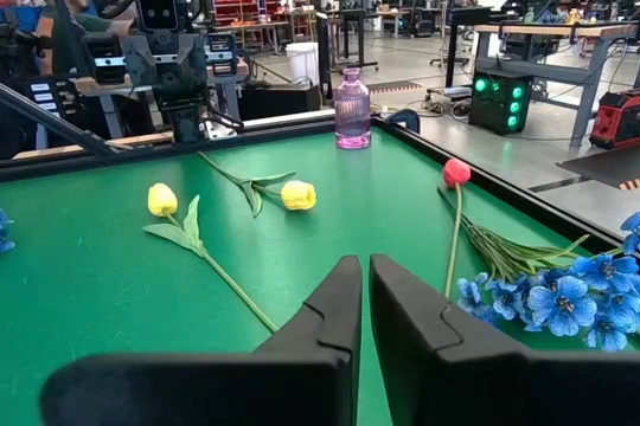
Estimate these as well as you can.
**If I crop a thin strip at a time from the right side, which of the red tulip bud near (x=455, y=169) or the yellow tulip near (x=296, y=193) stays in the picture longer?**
The yellow tulip.

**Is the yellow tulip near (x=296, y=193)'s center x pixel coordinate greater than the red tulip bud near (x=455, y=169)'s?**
No.

